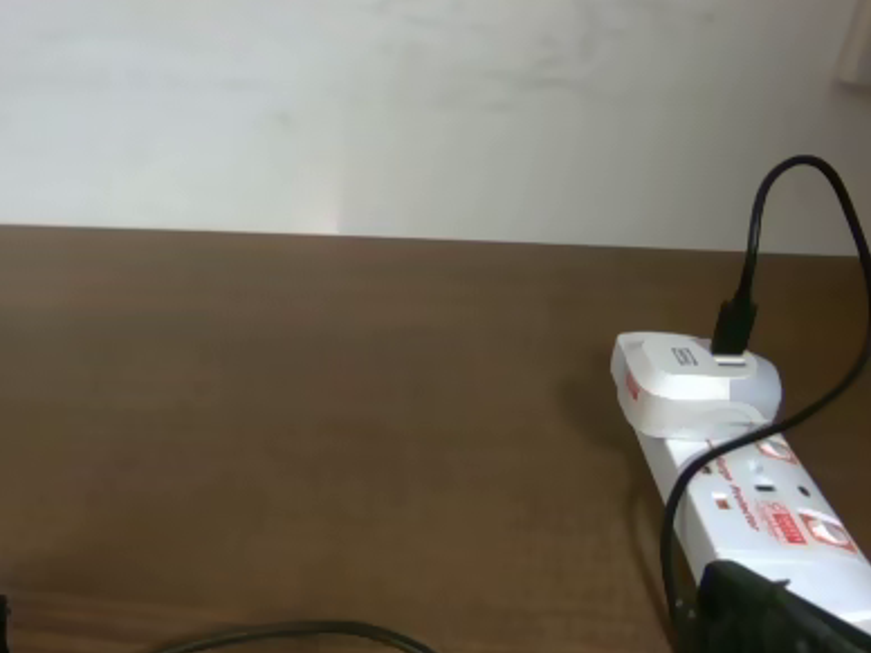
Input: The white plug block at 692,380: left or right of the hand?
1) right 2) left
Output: 1
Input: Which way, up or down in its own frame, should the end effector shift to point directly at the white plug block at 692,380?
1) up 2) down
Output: 2
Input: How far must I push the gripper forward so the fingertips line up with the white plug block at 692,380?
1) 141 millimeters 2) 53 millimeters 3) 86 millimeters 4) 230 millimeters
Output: 4
